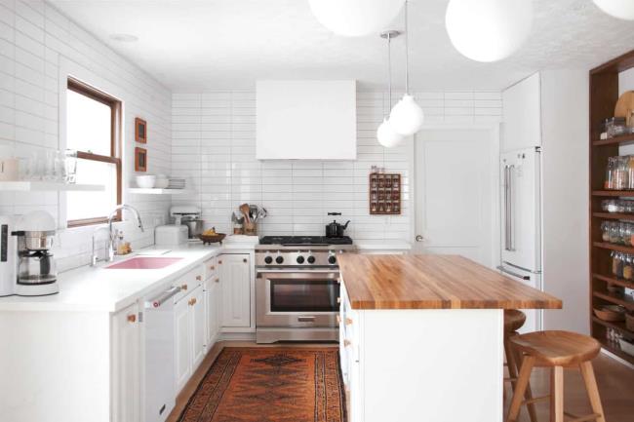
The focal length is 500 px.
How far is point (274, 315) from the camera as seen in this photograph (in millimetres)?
4855

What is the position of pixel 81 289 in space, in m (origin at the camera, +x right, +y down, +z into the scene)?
(-1.23, 0.41, 2.62)

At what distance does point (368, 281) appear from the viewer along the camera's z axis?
2738 mm

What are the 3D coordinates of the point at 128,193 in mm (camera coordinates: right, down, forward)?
(-1605, -149, 4242)

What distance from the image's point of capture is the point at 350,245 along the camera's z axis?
4.91 metres

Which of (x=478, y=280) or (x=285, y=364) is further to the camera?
(x=285, y=364)

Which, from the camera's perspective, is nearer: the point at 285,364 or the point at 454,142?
the point at 285,364

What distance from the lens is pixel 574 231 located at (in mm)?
4637

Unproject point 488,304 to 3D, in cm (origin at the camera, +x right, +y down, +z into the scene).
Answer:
(76, 41, 221)

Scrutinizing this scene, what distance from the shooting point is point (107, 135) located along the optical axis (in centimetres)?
406

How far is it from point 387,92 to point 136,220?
2982 mm

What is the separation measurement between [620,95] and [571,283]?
1.78 metres

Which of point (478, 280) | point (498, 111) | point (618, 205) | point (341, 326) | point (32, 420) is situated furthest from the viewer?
point (498, 111)

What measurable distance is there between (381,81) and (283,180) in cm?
149

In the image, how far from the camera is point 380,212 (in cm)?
549

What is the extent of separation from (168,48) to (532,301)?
3.23m

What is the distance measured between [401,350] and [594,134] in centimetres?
345

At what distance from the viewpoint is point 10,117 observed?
8.90 ft

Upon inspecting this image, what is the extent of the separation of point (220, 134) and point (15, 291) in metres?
3.33

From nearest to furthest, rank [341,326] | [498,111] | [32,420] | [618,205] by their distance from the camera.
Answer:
[32,420]
[341,326]
[618,205]
[498,111]

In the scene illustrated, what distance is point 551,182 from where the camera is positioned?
462 centimetres

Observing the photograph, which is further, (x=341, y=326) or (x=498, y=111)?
(x=498, y=111)

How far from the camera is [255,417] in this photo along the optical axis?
326cm
